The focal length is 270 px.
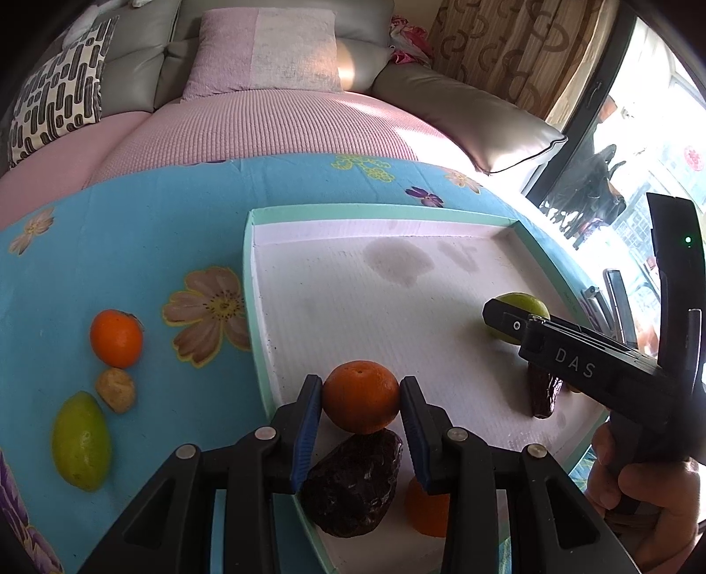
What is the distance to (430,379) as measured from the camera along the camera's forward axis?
0.157 metres

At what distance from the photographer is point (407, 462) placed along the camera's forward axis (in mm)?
125

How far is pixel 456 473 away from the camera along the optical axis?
0.063m

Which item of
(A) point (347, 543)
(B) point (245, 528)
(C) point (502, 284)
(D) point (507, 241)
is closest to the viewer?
(B) point (245, 528)

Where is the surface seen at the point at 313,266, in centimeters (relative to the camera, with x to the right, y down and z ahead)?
(-3.1, -3.1, 18.3)

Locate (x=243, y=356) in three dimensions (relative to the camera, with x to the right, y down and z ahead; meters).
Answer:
(-0.064, 0.025, 0.140)

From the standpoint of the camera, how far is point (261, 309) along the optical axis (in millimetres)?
154

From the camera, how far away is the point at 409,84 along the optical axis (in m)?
0.598

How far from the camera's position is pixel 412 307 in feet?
0.608

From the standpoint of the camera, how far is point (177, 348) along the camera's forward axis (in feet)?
0.429

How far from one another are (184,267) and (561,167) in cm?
118.7

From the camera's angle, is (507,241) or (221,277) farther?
(507,241)

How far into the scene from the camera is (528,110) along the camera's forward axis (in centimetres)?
53.0

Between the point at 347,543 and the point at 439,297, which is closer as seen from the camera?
the point at 347,543

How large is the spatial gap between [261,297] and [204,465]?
0.111 meters

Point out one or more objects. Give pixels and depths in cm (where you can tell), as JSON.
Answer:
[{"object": "blue flowered cloth", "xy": [133, 247], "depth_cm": 15.5}, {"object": "small brown fruit", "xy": [116, 390]}, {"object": "orange", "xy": [361, 400], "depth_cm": 10.7}, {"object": "pink-covered sofa", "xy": [265, 128], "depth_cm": 31.3}, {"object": "green fruit", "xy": [80, 439]}, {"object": "dark date", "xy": [353, 484], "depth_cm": 8.9}]

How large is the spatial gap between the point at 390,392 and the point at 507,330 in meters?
0.092

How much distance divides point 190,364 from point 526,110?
97.4 cm
